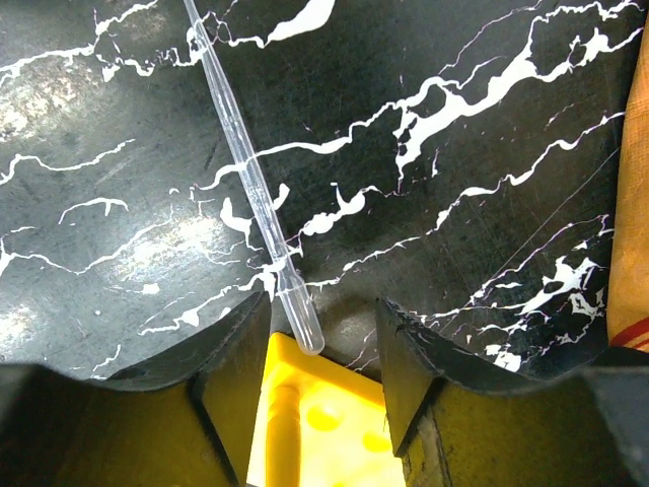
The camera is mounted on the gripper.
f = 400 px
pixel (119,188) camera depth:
5.9 in
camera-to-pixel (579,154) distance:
6.4 in
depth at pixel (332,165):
6.1 in
